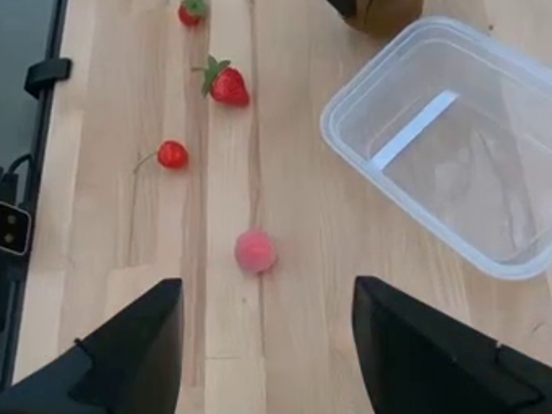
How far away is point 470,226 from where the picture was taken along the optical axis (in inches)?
14.81

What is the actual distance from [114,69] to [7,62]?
1649mm

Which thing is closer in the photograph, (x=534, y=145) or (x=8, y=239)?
(x=534, y=145)

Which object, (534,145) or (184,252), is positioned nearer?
(534,145)

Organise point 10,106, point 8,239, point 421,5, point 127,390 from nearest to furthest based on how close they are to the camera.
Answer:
point 127,390 → point 421,5 → point 8,239 → point 10,106

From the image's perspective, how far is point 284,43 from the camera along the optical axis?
1.567 ft

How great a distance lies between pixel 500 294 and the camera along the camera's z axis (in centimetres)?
35.6

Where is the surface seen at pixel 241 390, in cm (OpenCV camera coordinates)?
(-2.6, 13.3, 38.0)

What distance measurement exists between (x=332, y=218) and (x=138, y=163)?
19.0 centimetres

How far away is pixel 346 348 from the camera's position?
0.371 m

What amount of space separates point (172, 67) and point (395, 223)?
26.5 centimetres

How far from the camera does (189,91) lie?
491 mm

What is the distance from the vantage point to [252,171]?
44.1 centimetres

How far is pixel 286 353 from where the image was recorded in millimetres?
381

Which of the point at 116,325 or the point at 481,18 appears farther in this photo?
the point at 481,18

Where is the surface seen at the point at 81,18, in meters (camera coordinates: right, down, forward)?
(-0.220, -0.213, 0.574)

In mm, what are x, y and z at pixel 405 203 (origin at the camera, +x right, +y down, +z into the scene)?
(81, -2, 345)

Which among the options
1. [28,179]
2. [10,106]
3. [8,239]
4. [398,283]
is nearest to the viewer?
[398,283]

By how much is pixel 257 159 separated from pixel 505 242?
0.195m

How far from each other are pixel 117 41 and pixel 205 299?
303 mm

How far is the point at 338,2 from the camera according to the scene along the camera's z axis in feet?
1.254

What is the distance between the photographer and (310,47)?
467mm

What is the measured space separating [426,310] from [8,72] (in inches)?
82.92
